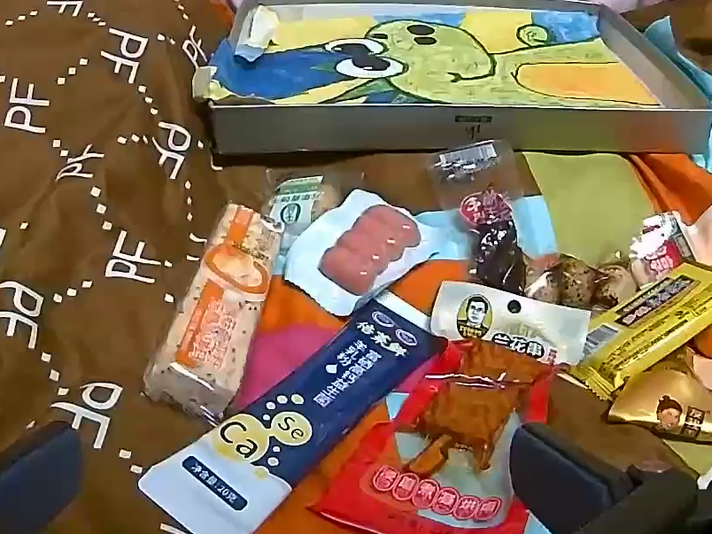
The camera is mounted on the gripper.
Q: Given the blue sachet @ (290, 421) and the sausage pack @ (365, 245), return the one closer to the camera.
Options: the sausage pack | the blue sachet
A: the blue sachet
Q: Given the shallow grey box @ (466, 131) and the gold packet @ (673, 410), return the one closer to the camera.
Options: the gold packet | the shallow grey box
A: the gold packet
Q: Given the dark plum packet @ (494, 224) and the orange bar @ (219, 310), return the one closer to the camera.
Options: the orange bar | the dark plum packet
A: the orange bar
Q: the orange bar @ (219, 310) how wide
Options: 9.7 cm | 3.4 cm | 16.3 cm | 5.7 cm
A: 3.4 cm
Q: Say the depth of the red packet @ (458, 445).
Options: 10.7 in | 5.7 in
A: 10.7 in
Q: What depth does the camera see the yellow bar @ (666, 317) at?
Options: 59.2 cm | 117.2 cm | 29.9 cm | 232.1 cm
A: 29.9 cm
